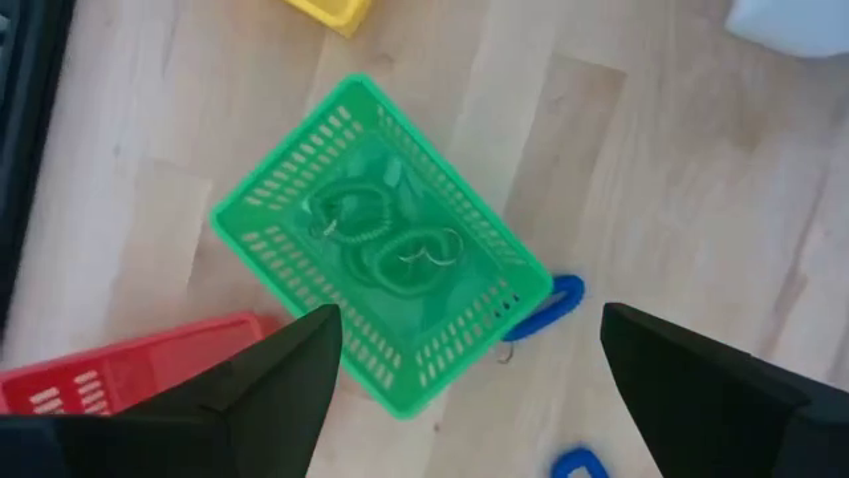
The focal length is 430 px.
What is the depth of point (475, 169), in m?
0.28
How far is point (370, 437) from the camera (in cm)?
29.0
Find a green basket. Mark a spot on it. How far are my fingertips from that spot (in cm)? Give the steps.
Where the fingertips would meet: at (467, 318), depth ≈ 11.0 cm
Green basket: at (267, 199), depth ≈ 24.8 cm
Forward = object depth − fingertip depth = 24.8 − 11.0 = 13.8 cm
Right of the fingertips ≈ -10.3 cm
Down from the fingertips ≈ -4.4 cm
Straight-line distance = √(forward² + right² + down²) = √(13.8² + (-10.3)² + (-4.4)²) = 17.8 cm
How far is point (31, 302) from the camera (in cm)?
28.7
